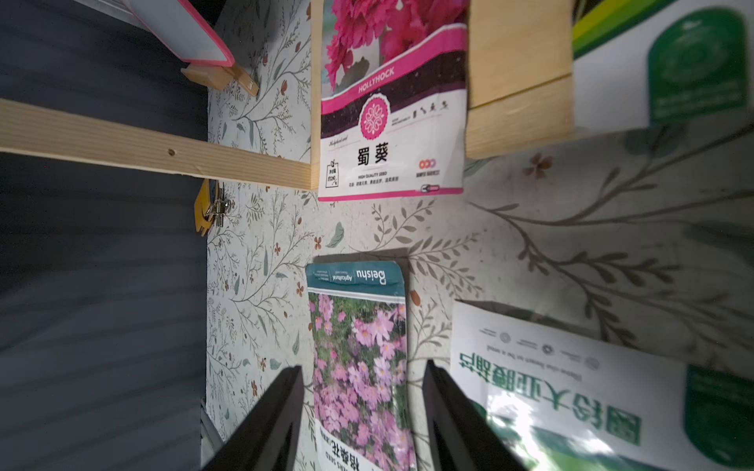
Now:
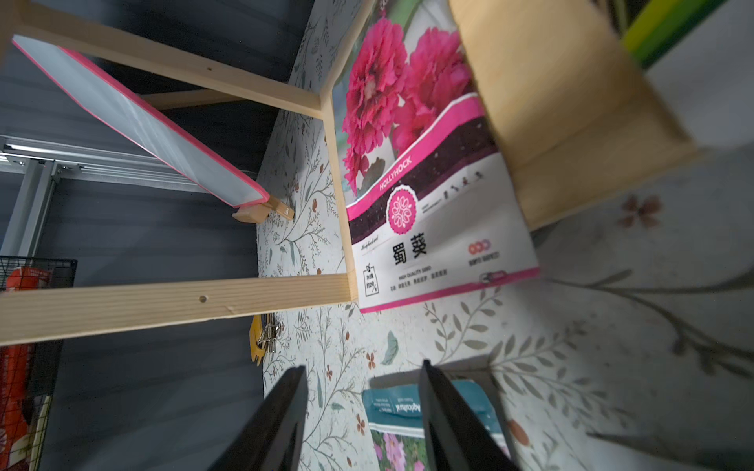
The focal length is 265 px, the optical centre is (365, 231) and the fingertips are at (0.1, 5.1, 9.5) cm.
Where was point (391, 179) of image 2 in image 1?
[371, 84]
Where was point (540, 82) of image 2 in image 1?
[514, 37]
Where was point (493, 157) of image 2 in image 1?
[460, 93]
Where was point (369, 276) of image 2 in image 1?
[332, 171]
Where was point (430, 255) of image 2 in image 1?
[388, 163]
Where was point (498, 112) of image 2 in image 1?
[476, 52]
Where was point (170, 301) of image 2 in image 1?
[137, 146]
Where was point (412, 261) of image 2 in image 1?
[372, 164]
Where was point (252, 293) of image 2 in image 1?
[220, 160]
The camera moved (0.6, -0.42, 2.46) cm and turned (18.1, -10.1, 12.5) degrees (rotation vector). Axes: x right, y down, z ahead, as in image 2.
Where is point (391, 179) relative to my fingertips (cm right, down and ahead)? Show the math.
Same point in image 1: (371, 84)
Lens distortion: small
Without the rotation = (371, 84) rotated by (-18.1, 10.1, -12.5) degrees = (395, 176)
Shift in x = 395 − 391 = 4 px, too small to triangulate
Estimated depth ≈ 15.7 cm
Right of the camera ≈ 1.5 cm
Down from the camera ≈ -2.9 cm
From the fingertips = (right, down, depth) − fingertips = (1.5, -2.9, 15.7) − (0.1, 5.1, 9.5) = (1.4, -8.0, 6.2) cm
If I closed now, would that point be between the fingertips? no
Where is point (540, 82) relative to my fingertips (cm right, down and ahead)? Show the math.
Same point in image 1: (514, 37)
Lens distortion: small, but non-square pixels can throw off triangulation
Estimated depth ≈ 9.2 cm
Right of the camera ≈ 6.1 cm
Down from the camera ≈ -4.8 cm
From the fingertips = (right, down, depth) − fingertips = (6.1, -4.8, 9.2) − (0.1, 5.1, 9.5) = (6.0, -9.9, -0.3) cm
If I closed now, would that point be between the fingertips? no
